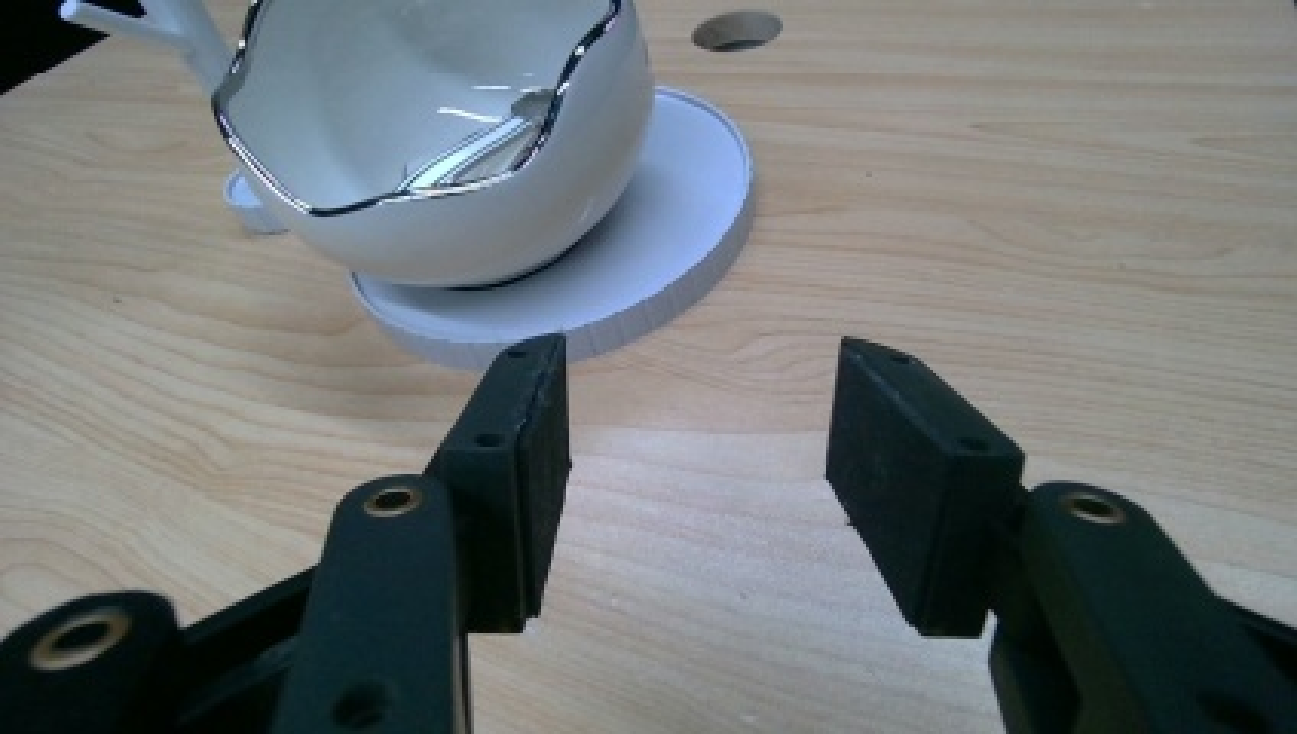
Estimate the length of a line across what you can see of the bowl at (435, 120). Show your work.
Real size ≈ 12.1 cm
Edges: (227, 143), (640, 143)
Size in pixels = 640 − 227 = 413 px
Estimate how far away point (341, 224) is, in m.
0.186
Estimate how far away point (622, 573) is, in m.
0.176
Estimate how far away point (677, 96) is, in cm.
30.0
